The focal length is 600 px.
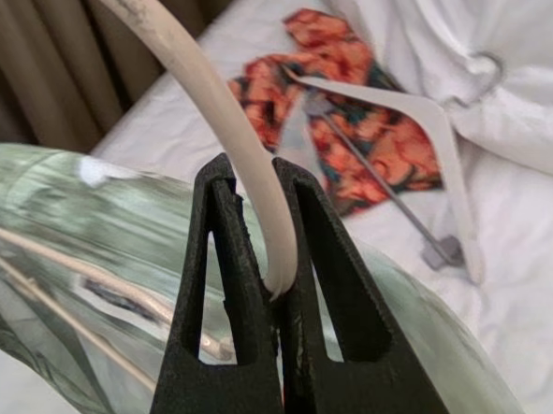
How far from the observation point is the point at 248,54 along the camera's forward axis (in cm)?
114.0

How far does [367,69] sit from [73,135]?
100.2 centimetres

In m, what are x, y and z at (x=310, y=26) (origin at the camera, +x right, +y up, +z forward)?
(0.058, 0.331, 1.105)

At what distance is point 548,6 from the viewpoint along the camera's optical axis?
2.573 feet

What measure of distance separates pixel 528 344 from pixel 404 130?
0.352 metres

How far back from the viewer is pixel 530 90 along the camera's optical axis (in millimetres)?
829

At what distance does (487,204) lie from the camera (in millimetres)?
880

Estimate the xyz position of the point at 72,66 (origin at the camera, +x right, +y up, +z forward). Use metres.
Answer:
(-0.573, 0.393, 1.620)

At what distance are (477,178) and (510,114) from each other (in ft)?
0.353

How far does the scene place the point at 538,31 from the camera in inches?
31.59

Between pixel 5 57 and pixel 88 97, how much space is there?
298 mm

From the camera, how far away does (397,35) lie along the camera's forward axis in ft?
3.188

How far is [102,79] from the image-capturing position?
1677 mm

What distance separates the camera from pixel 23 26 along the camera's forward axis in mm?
1405

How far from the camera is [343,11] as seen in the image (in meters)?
1.072

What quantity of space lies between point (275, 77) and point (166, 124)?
21.2 centimetres

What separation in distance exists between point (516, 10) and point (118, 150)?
25.59 inches

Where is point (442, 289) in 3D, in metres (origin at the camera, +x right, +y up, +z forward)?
(0.213, -0.107, 0.810)
